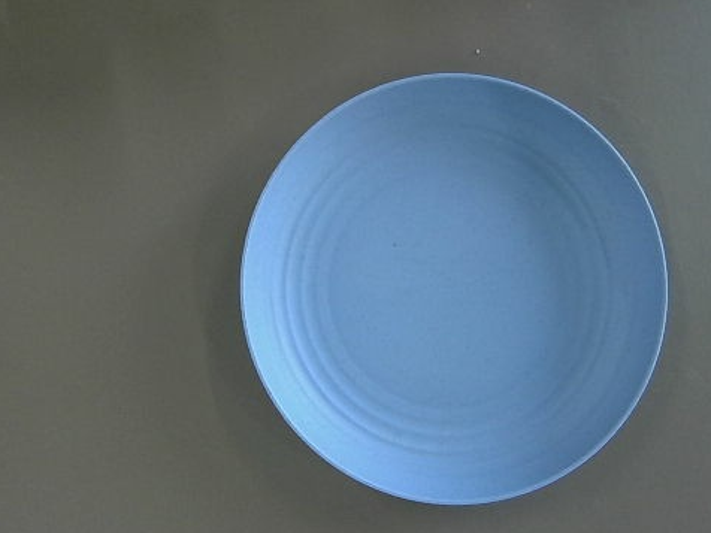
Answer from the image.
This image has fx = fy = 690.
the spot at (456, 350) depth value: 38.3 centimeters
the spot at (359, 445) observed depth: 37.0 centimeters
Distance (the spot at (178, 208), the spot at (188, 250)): 2.4 centimeters
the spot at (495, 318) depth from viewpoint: 38.5 centimeters
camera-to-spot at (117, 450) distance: 37.5 centimeters
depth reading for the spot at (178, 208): 39.0 centimeters
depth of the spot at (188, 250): 38.8 centimeters
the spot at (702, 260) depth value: 39.2 centimeters
